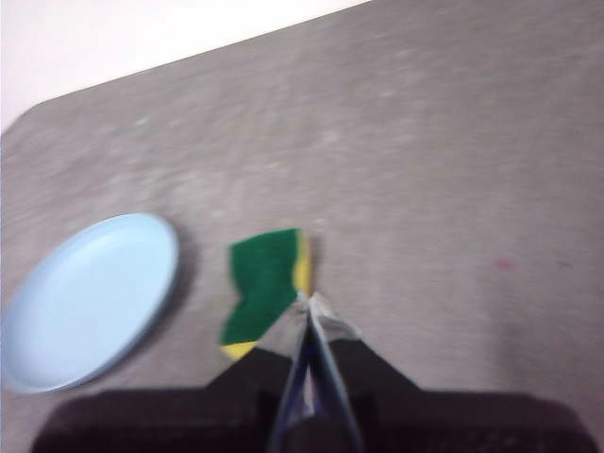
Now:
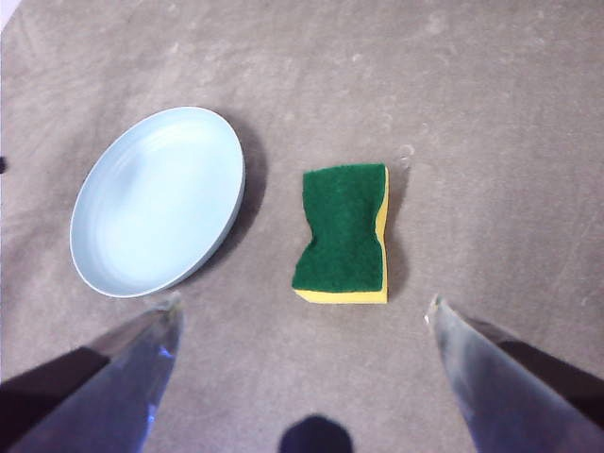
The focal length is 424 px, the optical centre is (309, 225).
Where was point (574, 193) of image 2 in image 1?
[452, 232]
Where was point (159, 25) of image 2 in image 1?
[103, 164]
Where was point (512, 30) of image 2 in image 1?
[388, 133]
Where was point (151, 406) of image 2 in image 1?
on the gripper
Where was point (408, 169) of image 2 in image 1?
[321, 237]
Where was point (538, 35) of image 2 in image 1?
[407, 133]
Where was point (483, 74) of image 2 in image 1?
[371, 163]
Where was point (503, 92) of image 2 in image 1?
[387, 173]
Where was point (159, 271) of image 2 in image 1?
[87, 366]
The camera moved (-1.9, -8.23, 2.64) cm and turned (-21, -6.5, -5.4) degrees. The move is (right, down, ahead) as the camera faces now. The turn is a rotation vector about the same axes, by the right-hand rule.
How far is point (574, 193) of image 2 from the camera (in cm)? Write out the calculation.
Same point in image 1: (452, 232)
Lens distortion: small
Corrected for the turn = (452, 232) rotated by (21, 6.5, 5.4) degrees = (525, 85)
Disparity in y = 85 - 193 = -108 px
Pixels from centre = 85 - 225 = -140 px
Depth = (focal length * move down - pixels from centre * move ahead) / disparity = (424 * (-8.23) - (-140) * 2.64) / (-108) = (-3489.52 - (-369.6)) / (-108) = -3119.92 / (-108) = 28.9 cm
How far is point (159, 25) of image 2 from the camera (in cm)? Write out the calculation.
Same point in image 1: (103, 164)
Lens distortion: small
Corrected for the turn = (103, 164) rotated by (21, 6.5, 5.4) degrees = (151, -24)
Disparity in y = -24 - 25 = -49 px
Pixels from centre = -24 - 225 = -249 px
Depth = (focal length * move down - pixels from centre * move ahead) / disparity = (424 * (-8.23) - (-249) * 2.64) / (-49) = (-3489.52 - (-657.36)) / (-49) = -2832.16 / (-49) = 57.8 cm
